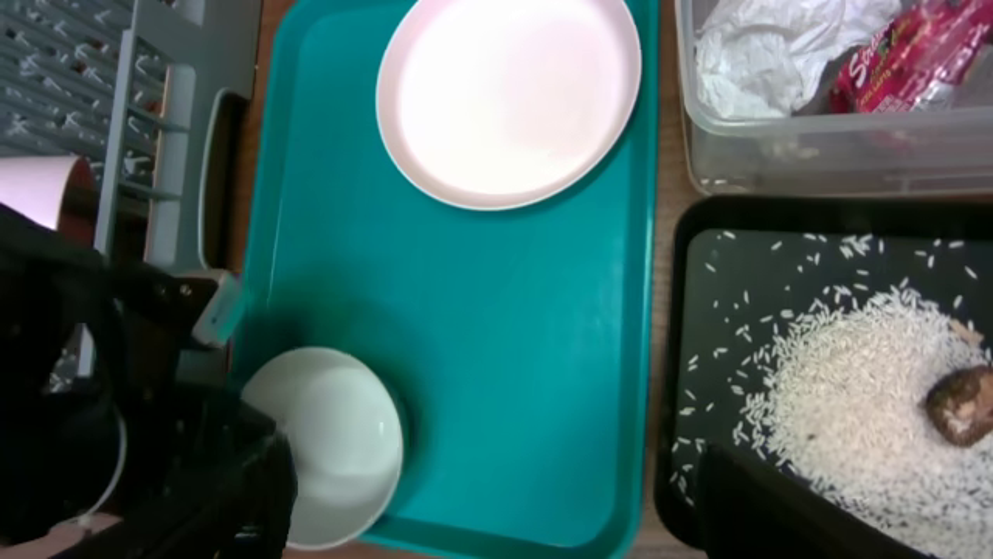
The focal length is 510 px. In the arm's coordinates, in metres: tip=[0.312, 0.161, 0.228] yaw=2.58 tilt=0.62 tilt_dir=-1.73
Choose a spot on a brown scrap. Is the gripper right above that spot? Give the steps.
Brown scrap: at (961, 407)
Spot straight below the gripper: (592, 381)
Error right in the picture ≈ 0.180 m
Error up in the picture ≈ -0.007 m
Picture right, in the arm's axes = (cos(yaw), sin(yaw)) = (cos(2.58), sin(2.58)) = (-0.846, 0.533)
Picture up, in the arm's axes = (-sin(yaw), cos(yaw)) = (-0.533, -0.846)
Move = error right × picture right + error up × picture up = 0.180 × (-0.846, 0.533) + (-0.007) × (-0.533, -0.846) = (-0.149, 0.102) m
Target = tip + move = (0.312, 0.161) + (-0.149, 0.102) = (0.163, 0.263) m
Distance to move = √((-0.149)² + 0.102²) = 0.181 m
Lined up (within 0.02 m)? 0.181 ≥ 0.02, so no
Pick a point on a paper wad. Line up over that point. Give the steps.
Paper wad: at (770, 56)
Spot straight below the gripper: (592, 381)
Error right in the picture ≈ 0.103 m
Error up in the picture ≈ 0.178 m
Picture right, in the arm's axes = (cos(yaw), sin(yaw)) = (cos(2.58), sin(2.58)) = (-0.846, 0.533)
Picture up, in the arm's axes = (-sin(yaw), cos(yaw)) = (-0.533, -0.846)
Move = error right × picture right + error up × picture up = 0.103 × (-0.846, 0.533) + 0.178 × (-0.533, -0.846) = (-0.182, -0.096) m
Target = tip + move = (0.312, 0.161) + (-0.182, -0.096) = (0.130, 0.065) m
Distance to move = √((-0.182)² + (-0.096)²) = 0.206 m
Lined up already (within 0.02 m)? 0.206 ≥ 0.02, so no
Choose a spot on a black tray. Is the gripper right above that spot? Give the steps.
Black tray: at (702, 311)
Spot straight below the gripper: (592, 381)
Error right in the picture ≈ 0.066 m
Error up in the picture ≈ 0.043 m
Picture right, in the arm's axes = (cos(yaw), sin(yaw)) = (cos(2.58), sin(2.58)) = (-0.846, 0.533)
Picture up, in the arm's axes = (-sin(yaw), cos(yaw)) = (-0.533, -0.846)
Move = error right × picture right + error up × picture up = 0.066 × (-0.846, 0.533) + 0.043 × (-0.533, -0.846) = (-0.079, -0.001) m
Target = tip + move = (0.312, 0.161) + (-0.079, -0.001) = (0.233, 0.160) m
Distance to move = √((-0.079)² + (-0.001)²) = 0.079 m
Lined up (within 0.02 m)? 0.079 ≥ 0.02, so no
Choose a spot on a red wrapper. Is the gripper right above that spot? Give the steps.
Red wrapper: at (916, 62)
Spot straight below the gripper: (592, 381)
Error right in the picture ≈ 0.181 m
Error up in the picture ≈ 0.176 m
Picture right, in the arm's axes = (cos(yaw), sin(yaw)) = (cos(2.58), sin(2.58)) = (-0.846, 0.533)
Picture up, in the arm's axes = (-sin(yaw), cos(yaw)) = (-0.533, -0.846)
Move = error right × picture right + error up × picture up = 0.181 × (-0.846, 0.533) + 0.176 × (-0.533, -0.846) = (-0.247, -0.052) m
Target = tip + move = (0.312, 0.161) + (-0.247, -0.052) = (0.065, 0.109) m
Distance to move = √((-0.247)² + (-0.052)²) = 0.252 m
Lined up (within 0.02 m)? 0.252 ≥ 0.02, so no
